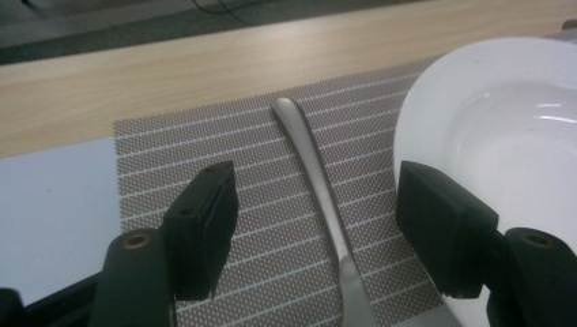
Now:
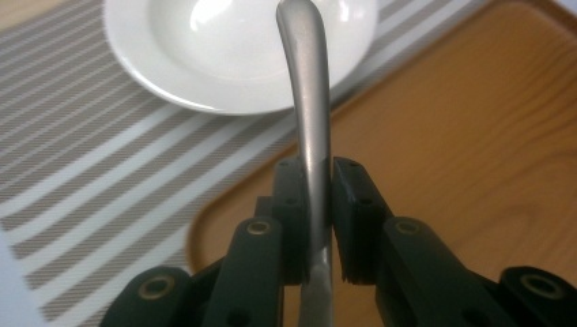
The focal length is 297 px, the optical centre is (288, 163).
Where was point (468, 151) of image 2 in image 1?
out of view
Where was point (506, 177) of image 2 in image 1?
out of view
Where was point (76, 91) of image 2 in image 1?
[297, 235]
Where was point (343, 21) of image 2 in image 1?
out of view
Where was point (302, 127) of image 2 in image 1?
moved
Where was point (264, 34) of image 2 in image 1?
out of view
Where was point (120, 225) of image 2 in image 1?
out of view
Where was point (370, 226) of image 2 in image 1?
on the gripper
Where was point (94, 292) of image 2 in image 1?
out of view
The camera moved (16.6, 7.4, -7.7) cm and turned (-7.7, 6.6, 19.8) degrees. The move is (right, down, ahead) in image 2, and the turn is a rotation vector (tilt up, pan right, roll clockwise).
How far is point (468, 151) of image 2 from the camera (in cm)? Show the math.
Same point in image 1: out of view, so can't triangulate
Depth ≈ 22.4 cm
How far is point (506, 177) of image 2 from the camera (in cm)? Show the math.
Same point in image 1: out of view, so can't triangulate
Depth ≈ 21.8 cm
